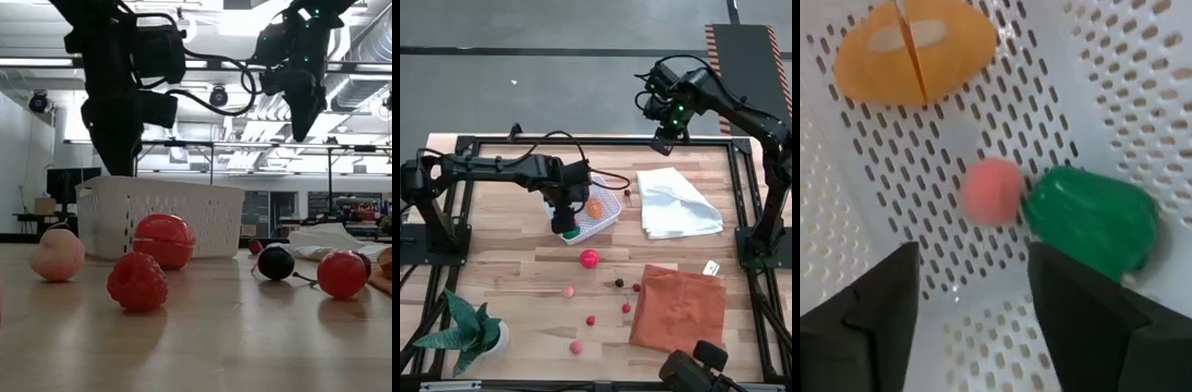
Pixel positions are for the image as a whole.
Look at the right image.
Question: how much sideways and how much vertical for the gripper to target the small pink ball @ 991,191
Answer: right by 9 mm, up by 5 mm

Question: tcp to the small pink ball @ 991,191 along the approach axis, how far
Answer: 51 mm

